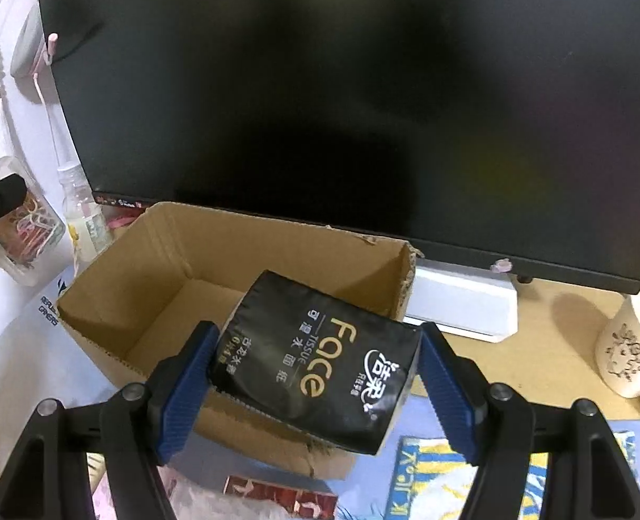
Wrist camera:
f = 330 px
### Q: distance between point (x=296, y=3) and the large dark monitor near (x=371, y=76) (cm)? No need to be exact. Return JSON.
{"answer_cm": 6}

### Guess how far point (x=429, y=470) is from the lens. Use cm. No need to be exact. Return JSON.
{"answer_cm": 19}

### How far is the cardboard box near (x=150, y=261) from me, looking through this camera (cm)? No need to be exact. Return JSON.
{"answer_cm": 28}

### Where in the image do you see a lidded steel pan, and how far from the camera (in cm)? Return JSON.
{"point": null, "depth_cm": null}

